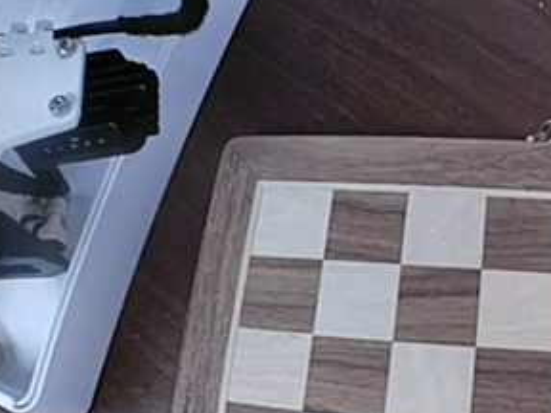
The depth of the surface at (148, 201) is 30.8 centimetres.
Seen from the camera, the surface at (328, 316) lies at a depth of 24.2 centimetres.
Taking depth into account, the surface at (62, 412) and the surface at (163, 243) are 9.2 centimetres apart.
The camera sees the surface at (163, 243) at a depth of 30.8 centimetres.
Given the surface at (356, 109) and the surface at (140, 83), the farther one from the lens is the surface at (356, 109).
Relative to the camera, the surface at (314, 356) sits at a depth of 23.8 centimetres.
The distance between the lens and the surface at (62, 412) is 27.2 centimetres.
